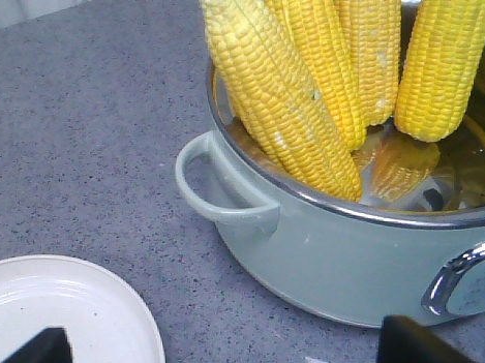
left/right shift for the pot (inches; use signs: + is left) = -3.0
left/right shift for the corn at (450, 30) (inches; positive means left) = -6.1
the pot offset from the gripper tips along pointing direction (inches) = 6.2
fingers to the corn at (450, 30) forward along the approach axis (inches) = 10.4
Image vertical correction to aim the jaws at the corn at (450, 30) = up
